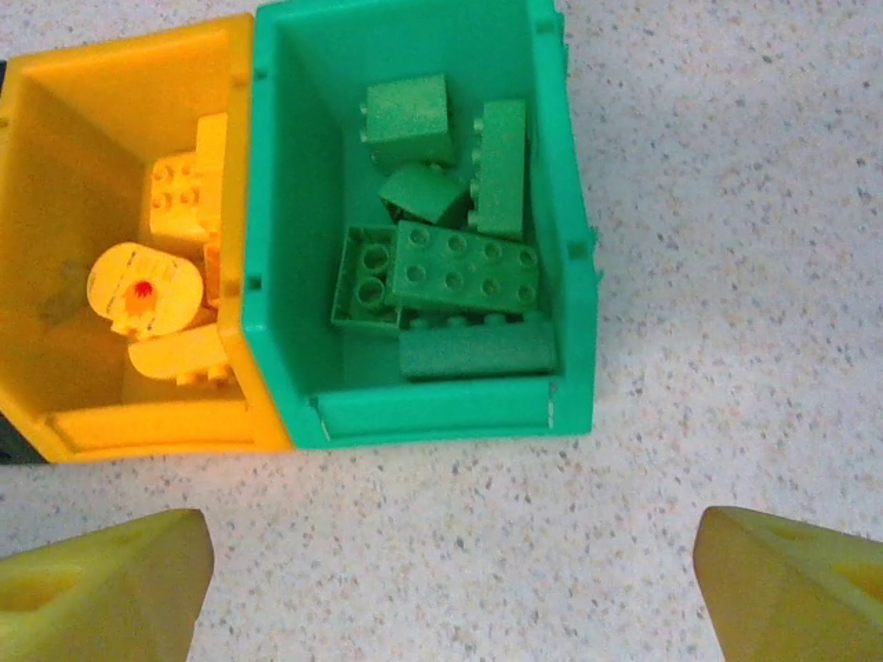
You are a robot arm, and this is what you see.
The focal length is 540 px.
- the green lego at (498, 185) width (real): 0.020 m
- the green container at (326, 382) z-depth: 0.235 m
